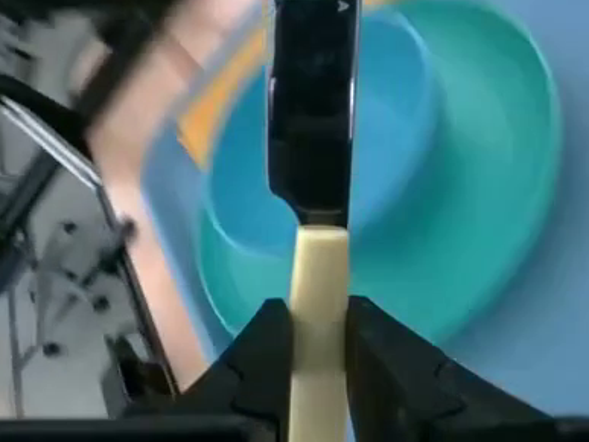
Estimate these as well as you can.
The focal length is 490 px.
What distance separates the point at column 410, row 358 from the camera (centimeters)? About 7.5 cm.
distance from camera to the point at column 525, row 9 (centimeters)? About 30.9 cm.
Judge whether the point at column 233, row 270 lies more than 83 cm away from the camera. No.
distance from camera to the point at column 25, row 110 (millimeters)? About 584 mm.
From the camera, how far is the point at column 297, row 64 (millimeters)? About 89 mm.
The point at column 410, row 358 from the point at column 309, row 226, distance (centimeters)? About 3.3 cm.
